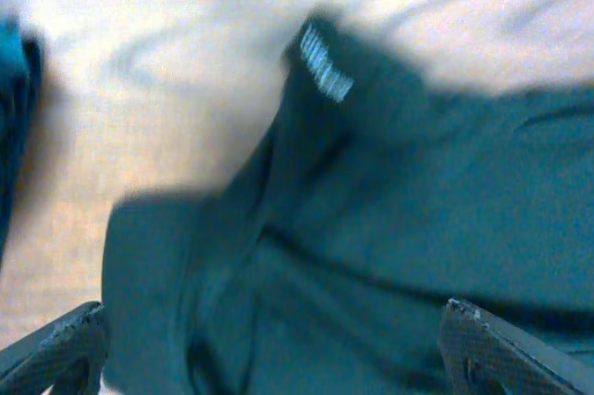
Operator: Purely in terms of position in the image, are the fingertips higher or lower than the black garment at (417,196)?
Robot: Lower
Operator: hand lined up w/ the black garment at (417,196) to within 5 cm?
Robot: Nope
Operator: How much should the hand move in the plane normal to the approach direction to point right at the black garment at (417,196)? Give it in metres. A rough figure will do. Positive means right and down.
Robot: [0.10, 0.05]
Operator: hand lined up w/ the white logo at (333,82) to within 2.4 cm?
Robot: Nope
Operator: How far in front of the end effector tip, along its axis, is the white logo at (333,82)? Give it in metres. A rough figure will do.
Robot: 0.19
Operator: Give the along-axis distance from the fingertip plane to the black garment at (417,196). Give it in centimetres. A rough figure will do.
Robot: 16
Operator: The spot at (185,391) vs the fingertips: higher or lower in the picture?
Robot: Lower
